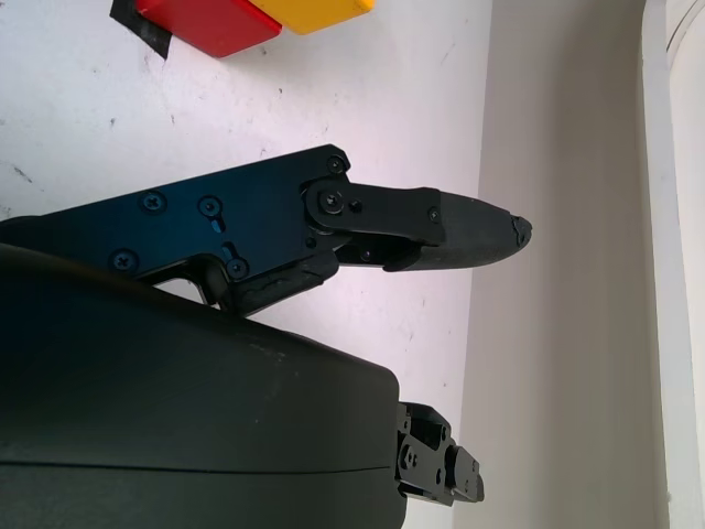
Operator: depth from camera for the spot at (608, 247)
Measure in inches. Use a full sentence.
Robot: The depth of the spot at (608, 247) is 35.1 inches.
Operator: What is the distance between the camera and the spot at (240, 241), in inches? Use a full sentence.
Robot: The spot at (240, 241) sits 3.2 inches from the camera.
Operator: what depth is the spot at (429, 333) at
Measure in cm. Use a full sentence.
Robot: Measured from the camera, the spot at (429, 333) is 54.4 centimeters away.
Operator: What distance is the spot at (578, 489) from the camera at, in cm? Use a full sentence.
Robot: The spot at (578, 489) is at a depth of 77.8 centimeters.
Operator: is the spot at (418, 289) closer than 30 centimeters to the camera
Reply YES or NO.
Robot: NO.
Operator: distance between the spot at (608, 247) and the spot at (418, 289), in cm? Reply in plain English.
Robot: Straight-line distance, the spot at (608, 247) to the spot at (418, 289): 58.8 centimeters.
